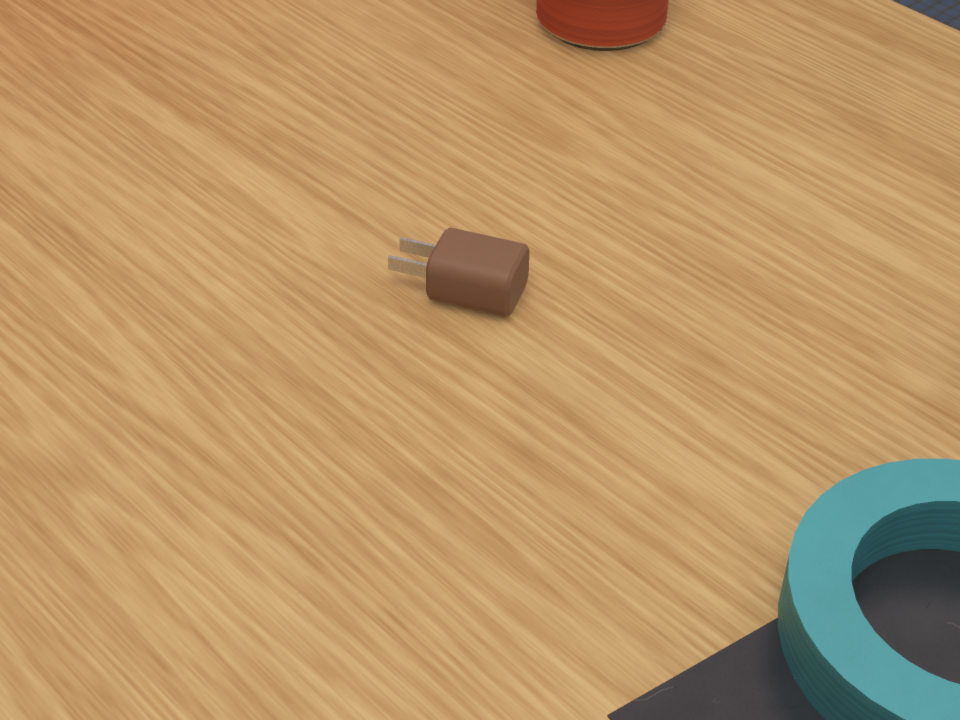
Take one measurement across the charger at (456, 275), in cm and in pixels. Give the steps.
Physical size ≈ 3.0 cm
Endpoints: (450, 303), (466, 231)
Size in the image = √((466 - 450)² + (303 - 231)²) = 74 px
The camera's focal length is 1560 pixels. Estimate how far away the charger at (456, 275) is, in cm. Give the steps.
Depth = focal length · physical size / size in the image = 1560 · 3.0 / 74 = 63.2 cm
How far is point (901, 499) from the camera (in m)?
0.515
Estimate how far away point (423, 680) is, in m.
0.488
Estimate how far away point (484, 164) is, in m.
0.697
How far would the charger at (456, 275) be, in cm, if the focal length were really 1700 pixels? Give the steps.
Depth = focal length · physical size / size in the image = 1700 · 3.0 / 74 = 68.9 cm
